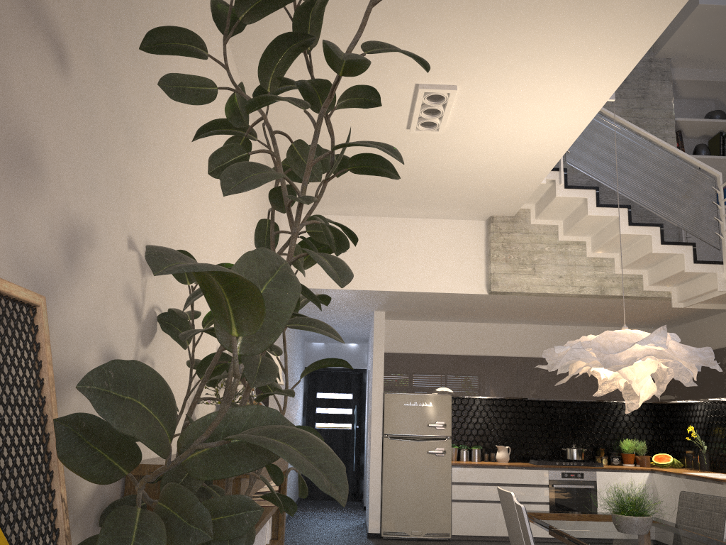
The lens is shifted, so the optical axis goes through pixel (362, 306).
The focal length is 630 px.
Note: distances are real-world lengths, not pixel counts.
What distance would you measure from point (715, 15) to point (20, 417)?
23.8 feet

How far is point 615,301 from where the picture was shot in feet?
22.6

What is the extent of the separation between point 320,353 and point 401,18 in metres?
8.15

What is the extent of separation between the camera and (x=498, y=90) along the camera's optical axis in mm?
4204

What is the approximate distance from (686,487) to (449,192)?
164 inches

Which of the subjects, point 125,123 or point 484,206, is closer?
point 125,123

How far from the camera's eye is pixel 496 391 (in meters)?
8.05

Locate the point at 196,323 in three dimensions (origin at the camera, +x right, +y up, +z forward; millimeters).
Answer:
(-850, -86, 3195)

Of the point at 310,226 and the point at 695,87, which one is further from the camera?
the point at 695,87

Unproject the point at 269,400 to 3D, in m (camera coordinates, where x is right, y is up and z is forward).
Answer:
(-0.94, -0.93, 6.26)

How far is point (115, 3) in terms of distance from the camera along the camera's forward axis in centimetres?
201

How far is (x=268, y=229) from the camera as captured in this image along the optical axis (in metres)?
1.99

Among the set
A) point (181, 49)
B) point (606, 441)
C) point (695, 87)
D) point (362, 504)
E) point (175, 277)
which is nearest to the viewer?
point (181, 49)

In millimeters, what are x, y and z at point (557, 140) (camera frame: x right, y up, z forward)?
(1519, 1302, 4900)

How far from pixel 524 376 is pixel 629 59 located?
4940 millimetres

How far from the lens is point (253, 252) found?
108 centimetres

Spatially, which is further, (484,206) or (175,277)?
(484,206)

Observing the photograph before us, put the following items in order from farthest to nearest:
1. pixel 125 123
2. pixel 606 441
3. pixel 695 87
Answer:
1. pixel 606 441
2. pixel 695 87
3. pixel 125 123

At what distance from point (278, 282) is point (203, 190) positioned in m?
2.35

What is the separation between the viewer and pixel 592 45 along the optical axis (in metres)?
3.68

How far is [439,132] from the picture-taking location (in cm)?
475

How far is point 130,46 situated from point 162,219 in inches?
26.9

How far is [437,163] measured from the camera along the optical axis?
541 centimetres
